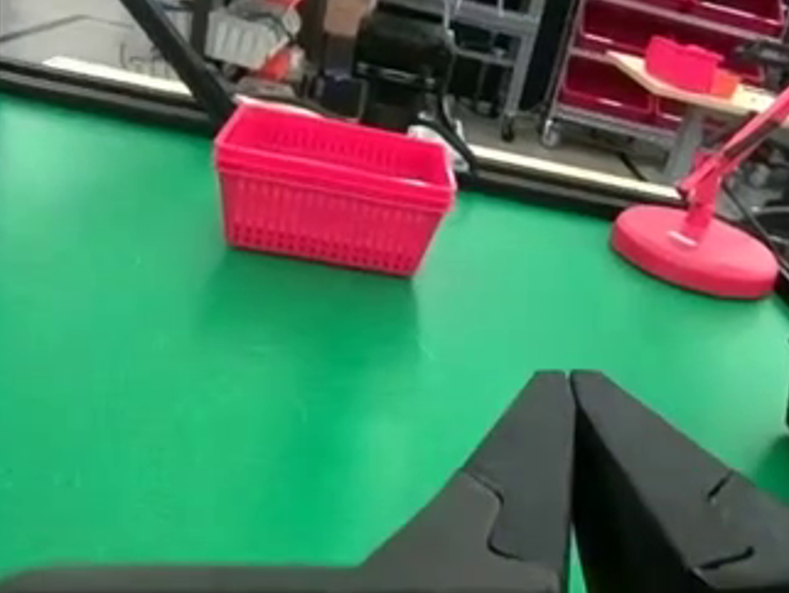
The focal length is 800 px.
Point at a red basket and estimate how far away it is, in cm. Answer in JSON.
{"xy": [340, 188], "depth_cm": 48.5}
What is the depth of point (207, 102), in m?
0.688
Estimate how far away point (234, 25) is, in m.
2.657
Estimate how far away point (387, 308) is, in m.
0.481
